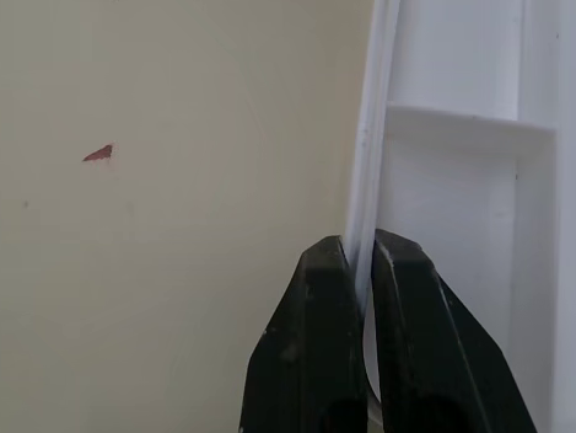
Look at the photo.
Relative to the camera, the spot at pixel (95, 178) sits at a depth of 5.2 inches.
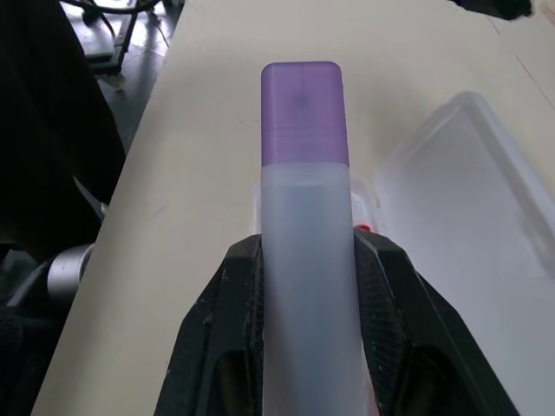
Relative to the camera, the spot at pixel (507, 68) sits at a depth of 15.5 inches.
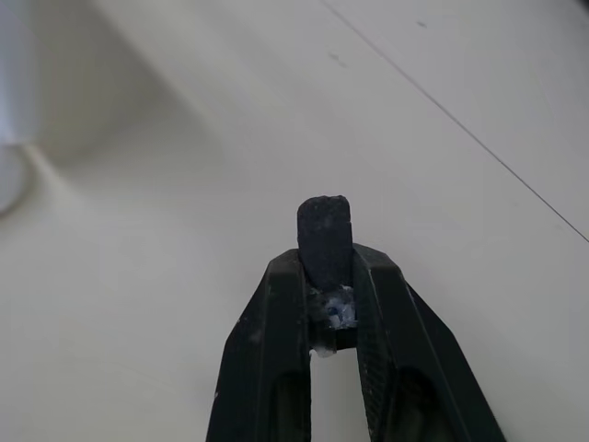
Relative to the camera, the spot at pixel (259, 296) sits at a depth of 2.9 inches.
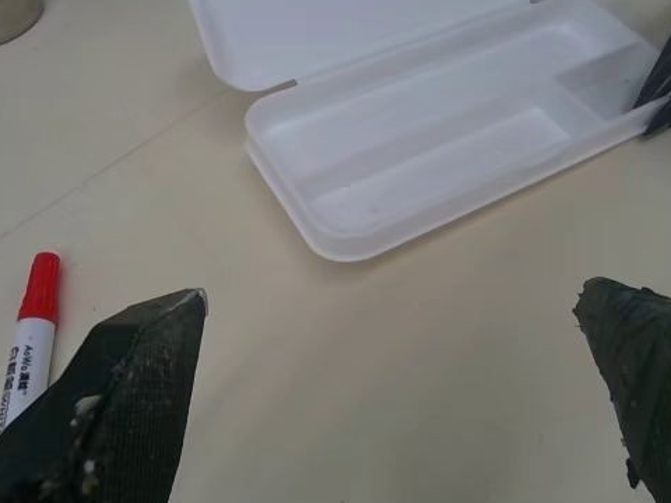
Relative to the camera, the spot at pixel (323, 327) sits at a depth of 9.5 inches.
